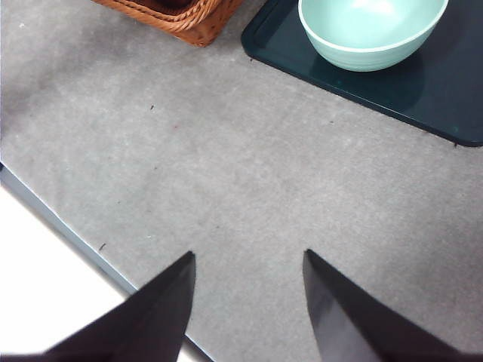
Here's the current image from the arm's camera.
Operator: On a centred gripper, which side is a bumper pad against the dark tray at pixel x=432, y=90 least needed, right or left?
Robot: left
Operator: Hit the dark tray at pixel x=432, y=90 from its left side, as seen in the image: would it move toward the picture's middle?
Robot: no
